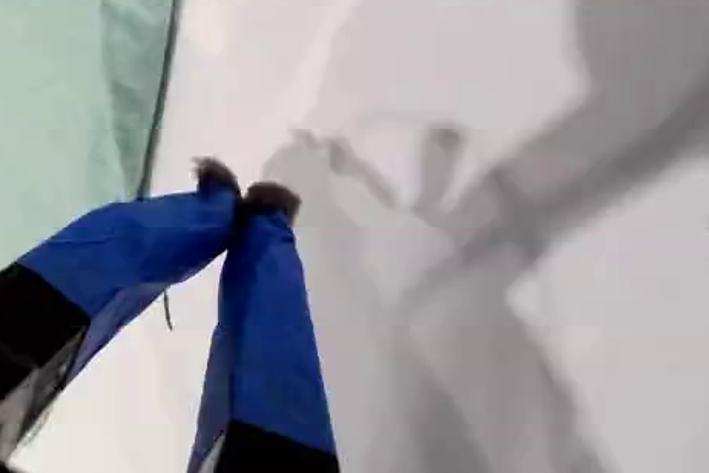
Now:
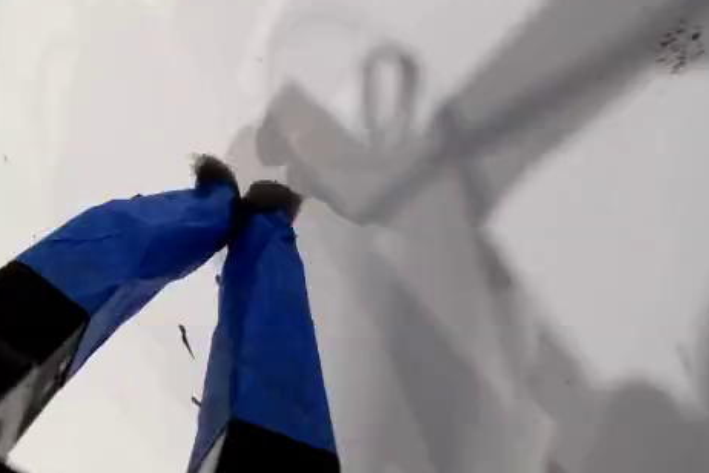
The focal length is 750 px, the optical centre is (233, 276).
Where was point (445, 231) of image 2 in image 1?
[500, 350]
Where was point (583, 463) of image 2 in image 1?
out of view
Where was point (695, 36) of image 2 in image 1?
out of view
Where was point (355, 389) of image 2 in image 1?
out of view
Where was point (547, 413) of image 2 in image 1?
out of view
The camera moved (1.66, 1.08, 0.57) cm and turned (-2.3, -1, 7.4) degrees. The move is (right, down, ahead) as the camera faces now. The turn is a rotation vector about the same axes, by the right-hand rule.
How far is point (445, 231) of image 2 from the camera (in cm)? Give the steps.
In image 1: (500, 350)
Lens distortion: small
Corrected for the turn = (500, 350) rotated by (2.3, 1, -7.4) degrees = (520, 284)
Disparity in x = 520 - 445 = 75 px
Pixels from centre = 520 - 233 = 287 px
Depth = (focal length * move right - pixels from centre * move ahead) / disparity = (750 * 1.66 - 287 * 0.57) / 75 = (1245 - 163.59) / 75 = 1081.41 / 75 = 14.4 cm
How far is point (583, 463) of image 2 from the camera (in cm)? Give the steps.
In image 1: out of view, so can't triangulate
Depth: about 13.8 cm
